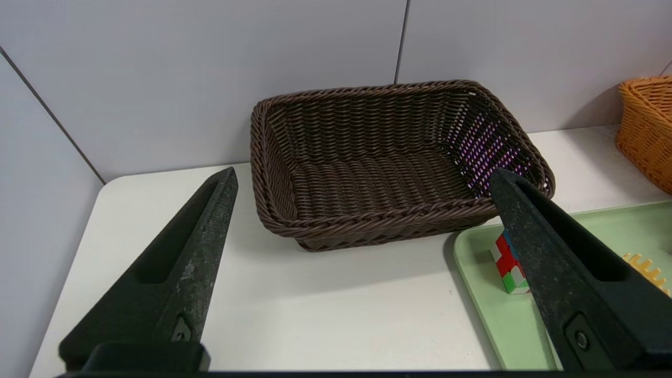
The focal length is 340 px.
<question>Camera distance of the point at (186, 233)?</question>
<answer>approximately 86 millimetres</answer>
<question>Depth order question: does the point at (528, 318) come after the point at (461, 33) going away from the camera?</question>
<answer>no</answer>
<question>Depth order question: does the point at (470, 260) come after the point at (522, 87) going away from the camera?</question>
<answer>no</answer>
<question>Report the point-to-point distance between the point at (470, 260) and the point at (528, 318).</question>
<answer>approximately 78 millimetres</answer>
